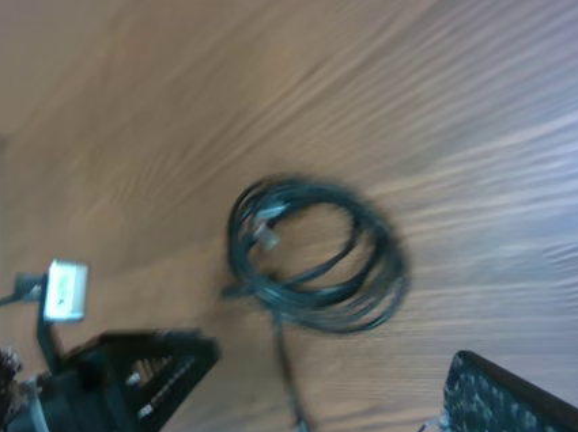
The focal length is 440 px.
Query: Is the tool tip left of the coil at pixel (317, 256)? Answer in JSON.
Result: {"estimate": true}
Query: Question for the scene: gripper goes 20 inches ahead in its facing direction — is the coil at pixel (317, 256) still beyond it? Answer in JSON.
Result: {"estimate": false}
